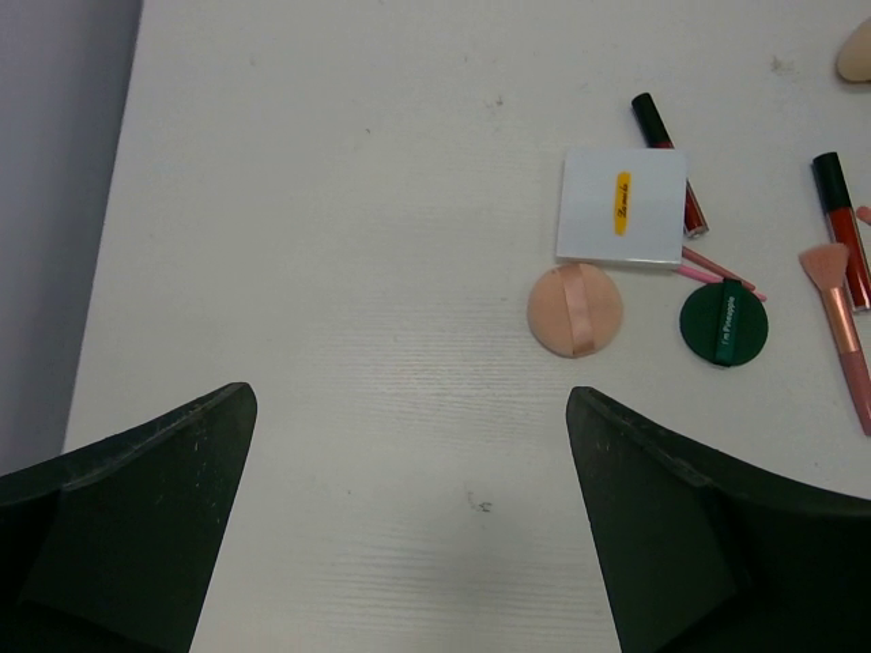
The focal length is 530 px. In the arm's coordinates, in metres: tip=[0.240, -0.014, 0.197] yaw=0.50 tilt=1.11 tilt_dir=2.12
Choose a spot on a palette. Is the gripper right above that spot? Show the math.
Palette: at (622, 207)
Going straight down, the gripper lands at: (451, 430)
Error right in the image ≈ 0.109 m
Error up in the image ≈ 0.137 m
Image right, in the arm's axes = (cos(yaw), sin(yaw)) = (cos(0.50), sin(0.50)) = (0.878, 0.479)
Image up, in the arm's axes = (-sin(yaw), cos(yaw)) = (-0.479, 0.878)
Move = error right × image right + error up × image up = 0.109 × (0.878, 0.479) + 0.137 × (-0.479, 0.878) = (0.030, 0.172) m
New position = tip + move = (0.240, -0.014) + (0.030, 0.172) = (0.270, 0.158) m
Length of the move = √(0.030² + 0.172²) = 0.175 m
Lined up (within 0.02 m)? 0.175 ≥ 0.02, so no
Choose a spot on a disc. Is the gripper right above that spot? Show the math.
Disc: at (721, 323)
Going straight down, the gripper lands at: (451, 430)
Error right in the image ≈ 0.164 m
Error up in the image ≈ 0.063 m
Image right, in the arm's axes = (cos(yaw), sin(yaw)) = (cos(0.50), sin(0.50)) = (0.878, 0.479)
Image up, in the arm's axes = (-sin(yaw), cos(yaw)) = (-0.479, 0.878)
Move = error right × image right + error up × image up = 0.164 × (0.878, 0.479) + 0.063 × (-0.479, 0.878) = (0.114, 0.134) m
New position = tip + move = (0.240, -0.014) + (0.114, 0.134) = (0.354, 0.120) m
Length of the move = √(0.114² + 0.134²) = 0.176 m
Lined up (within 0.02 m)? 0.176 ≥ 0.02, so no
